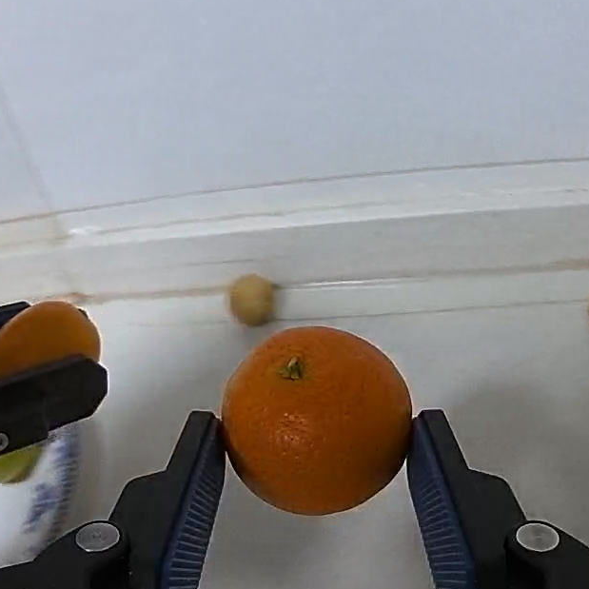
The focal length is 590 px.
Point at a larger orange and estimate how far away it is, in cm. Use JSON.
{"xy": [317, 421], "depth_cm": 10.8}
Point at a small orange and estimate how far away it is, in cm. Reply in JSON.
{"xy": [46, 338], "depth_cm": 15.1}
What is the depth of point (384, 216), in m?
0.320
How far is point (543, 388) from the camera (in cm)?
25.9
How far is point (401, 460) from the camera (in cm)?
11.6
